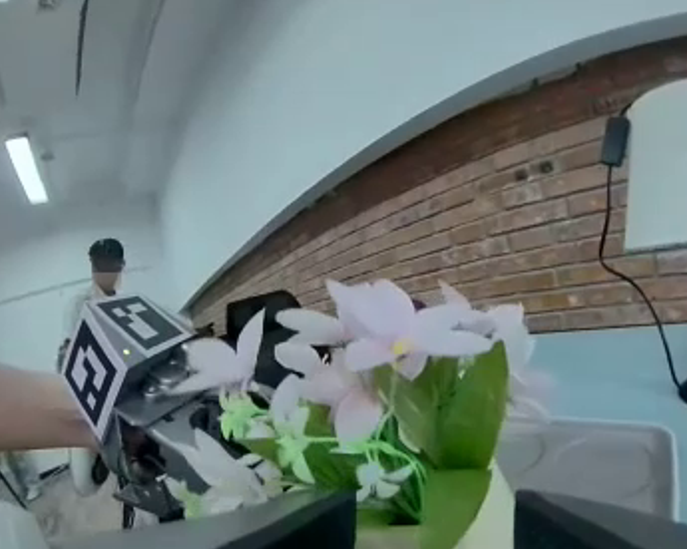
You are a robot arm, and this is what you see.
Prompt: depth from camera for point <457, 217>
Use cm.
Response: 84cm.

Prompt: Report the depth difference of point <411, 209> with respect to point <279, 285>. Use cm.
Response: -80cm.

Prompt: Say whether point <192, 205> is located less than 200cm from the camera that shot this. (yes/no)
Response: No.

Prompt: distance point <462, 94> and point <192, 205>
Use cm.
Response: 243cm.

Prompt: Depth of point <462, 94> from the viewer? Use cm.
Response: 67cm.

